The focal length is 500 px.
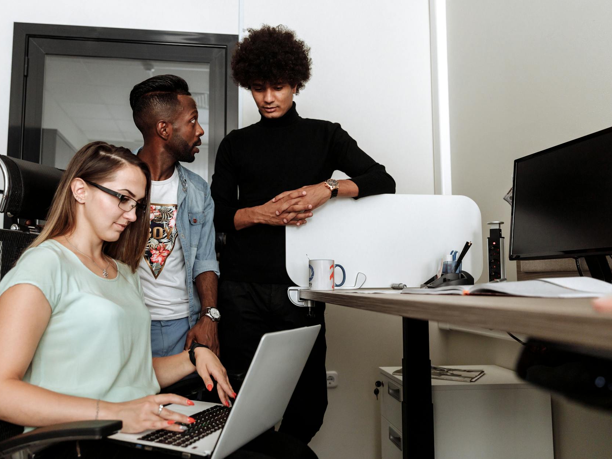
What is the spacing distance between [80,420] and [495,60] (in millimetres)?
2177

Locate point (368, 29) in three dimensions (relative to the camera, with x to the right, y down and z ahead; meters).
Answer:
(0.35, -1.11, 2.77)

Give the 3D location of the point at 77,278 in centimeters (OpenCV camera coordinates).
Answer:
(-49, 11, 106)

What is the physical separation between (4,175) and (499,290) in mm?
1034

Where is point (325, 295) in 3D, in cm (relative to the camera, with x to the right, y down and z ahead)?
(5, 18, 135)

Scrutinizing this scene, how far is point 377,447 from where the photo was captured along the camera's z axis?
2.55m

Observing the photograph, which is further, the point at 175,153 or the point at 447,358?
the point at 447,358

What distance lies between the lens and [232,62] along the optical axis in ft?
6.61

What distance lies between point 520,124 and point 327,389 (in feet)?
5.12

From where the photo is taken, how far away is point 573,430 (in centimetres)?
169

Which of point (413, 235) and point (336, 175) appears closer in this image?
point (413, 235)

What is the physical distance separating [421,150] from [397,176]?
0.20 meters

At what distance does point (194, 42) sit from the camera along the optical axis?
2581mm

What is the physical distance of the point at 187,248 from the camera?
1884 mm

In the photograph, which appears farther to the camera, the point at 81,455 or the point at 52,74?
the point at 52,74

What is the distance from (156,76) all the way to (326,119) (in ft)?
2.99

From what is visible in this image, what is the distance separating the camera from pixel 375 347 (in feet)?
8.53

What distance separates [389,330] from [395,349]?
0.10m

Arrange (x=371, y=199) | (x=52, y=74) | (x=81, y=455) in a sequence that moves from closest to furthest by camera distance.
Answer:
1. (x=81, y=455)
2. (x=371, y=199)
3. (x=52, y=74)

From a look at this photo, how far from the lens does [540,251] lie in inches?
52.3

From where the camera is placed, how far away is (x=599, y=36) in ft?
5.35

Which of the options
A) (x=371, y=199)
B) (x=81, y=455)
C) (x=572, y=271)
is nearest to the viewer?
(x=81, y=455)

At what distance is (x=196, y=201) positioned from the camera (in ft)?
6.38
